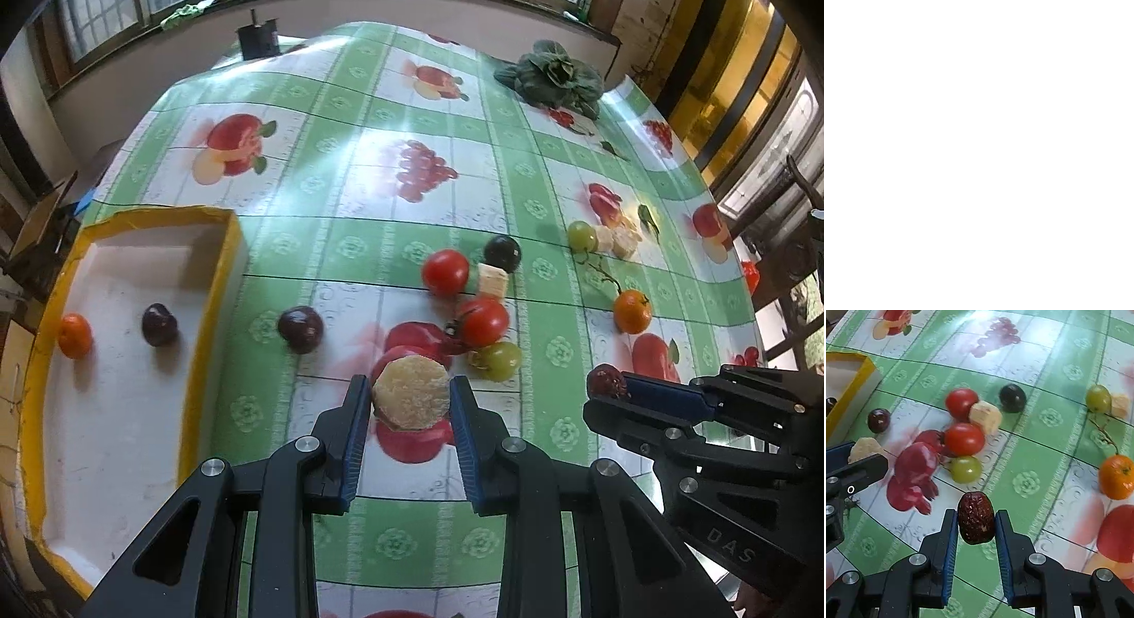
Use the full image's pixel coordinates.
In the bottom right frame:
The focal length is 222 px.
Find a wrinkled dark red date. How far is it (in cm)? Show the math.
Location: (974, 517)
Opposite edges: (974, 491), (978, 544)
Span in pixels = √((978 − 974)² + (544 − 491)²) = 53 px
Real span ≈ 2.9 cm
Depth = focal length × real span / span in pixels = 222 × 2.9 / 53 = 12.1 cm
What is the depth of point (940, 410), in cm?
23.5
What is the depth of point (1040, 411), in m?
0.206
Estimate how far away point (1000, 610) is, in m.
0.150
